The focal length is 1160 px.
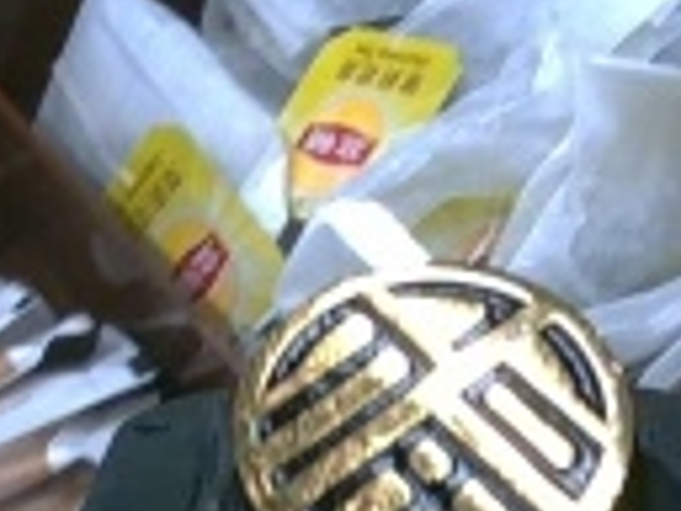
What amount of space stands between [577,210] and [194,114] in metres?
0.057

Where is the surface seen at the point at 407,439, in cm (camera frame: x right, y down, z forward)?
(0.5, 1.4, 8.7)

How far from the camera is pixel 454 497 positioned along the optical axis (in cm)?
8.5

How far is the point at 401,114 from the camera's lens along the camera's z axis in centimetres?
16.6

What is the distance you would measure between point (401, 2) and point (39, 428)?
0.089m

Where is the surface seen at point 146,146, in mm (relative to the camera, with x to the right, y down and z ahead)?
(-29, -16, 173)

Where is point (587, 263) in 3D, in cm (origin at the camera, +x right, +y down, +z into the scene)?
(3.2, 0.1, 15.1)

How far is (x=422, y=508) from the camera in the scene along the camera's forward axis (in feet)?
0.277

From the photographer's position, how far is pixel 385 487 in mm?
85

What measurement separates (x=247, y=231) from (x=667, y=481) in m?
0.092

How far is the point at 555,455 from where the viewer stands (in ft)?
0.282

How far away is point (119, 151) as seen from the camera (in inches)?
6.93

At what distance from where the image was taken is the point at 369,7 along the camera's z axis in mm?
189

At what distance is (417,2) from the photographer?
19.0 cm

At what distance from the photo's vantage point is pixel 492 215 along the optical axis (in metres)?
0.152
